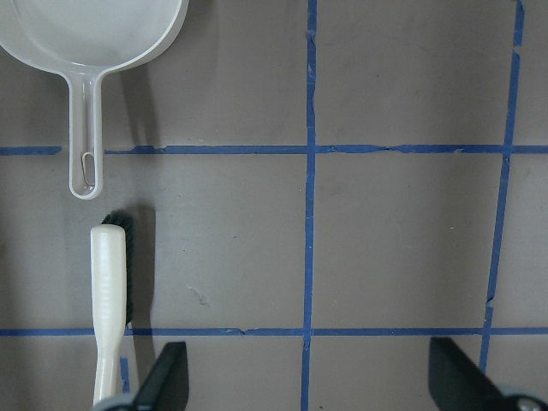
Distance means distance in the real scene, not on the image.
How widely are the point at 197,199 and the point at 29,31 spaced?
0.27 m

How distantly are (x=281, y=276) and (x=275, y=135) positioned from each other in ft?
0.59

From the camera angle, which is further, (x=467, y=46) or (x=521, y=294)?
(x=521, y=294)

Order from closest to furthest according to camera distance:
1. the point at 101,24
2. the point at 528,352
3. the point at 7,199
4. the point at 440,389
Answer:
the point at 440,389
the point at 101,24
the point at 7,199
the point at 528,352

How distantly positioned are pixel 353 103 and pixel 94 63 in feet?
1.00

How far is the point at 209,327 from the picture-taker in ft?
1.73

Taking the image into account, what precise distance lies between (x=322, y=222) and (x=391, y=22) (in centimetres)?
24.6

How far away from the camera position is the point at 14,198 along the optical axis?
49.3cm

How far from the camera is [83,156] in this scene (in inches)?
16.48

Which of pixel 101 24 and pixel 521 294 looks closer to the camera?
pixel 101 24

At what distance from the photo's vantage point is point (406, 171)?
0.49 meters

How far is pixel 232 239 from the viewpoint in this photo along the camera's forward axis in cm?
50.4

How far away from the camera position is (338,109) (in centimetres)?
47.4

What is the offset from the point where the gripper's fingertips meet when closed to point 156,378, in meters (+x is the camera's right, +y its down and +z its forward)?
(-0.048, -0.006, -0.041)

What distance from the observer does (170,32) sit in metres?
0.43

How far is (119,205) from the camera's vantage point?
49.5 centimetres

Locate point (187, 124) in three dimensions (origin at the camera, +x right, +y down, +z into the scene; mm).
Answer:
(-105, -97, 477)

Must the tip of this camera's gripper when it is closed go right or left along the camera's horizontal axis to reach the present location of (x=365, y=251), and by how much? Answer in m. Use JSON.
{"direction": "right", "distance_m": 0.102}

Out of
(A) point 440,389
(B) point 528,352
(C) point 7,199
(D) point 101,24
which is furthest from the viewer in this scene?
(B) point 528,352

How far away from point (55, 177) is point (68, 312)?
177 millimetres

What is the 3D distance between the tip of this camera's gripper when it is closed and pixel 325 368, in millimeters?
415

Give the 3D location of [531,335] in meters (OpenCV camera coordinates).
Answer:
(0.341, 0.173, 0.529)

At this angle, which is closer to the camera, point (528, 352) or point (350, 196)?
point (350, 196)

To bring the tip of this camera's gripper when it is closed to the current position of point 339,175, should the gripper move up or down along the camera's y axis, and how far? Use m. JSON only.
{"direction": "up", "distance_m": 0.095}

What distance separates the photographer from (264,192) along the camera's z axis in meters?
0.49

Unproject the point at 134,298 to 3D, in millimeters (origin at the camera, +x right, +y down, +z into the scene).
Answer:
(-183, 121, 518)

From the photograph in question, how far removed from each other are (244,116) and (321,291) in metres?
0.24
